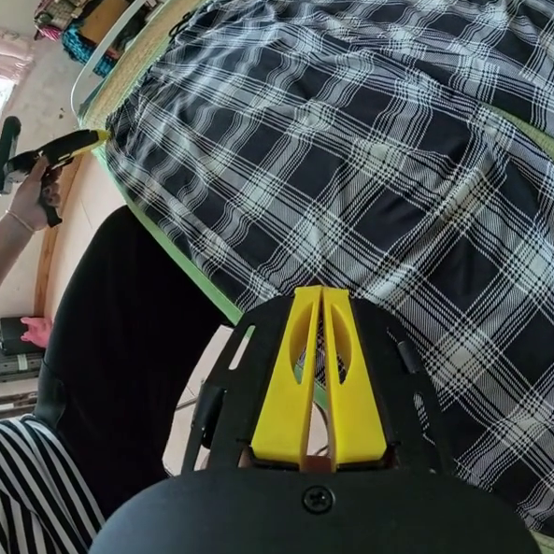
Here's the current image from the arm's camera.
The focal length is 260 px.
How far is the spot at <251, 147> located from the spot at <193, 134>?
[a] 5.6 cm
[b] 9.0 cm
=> b
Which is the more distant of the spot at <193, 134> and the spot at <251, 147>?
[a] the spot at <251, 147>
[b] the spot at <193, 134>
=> b
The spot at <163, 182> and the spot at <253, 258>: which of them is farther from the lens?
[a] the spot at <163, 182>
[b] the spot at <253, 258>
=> a
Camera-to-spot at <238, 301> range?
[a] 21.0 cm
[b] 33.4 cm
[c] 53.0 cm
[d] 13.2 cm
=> a
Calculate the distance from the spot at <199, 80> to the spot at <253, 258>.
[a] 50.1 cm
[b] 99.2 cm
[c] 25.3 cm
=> c
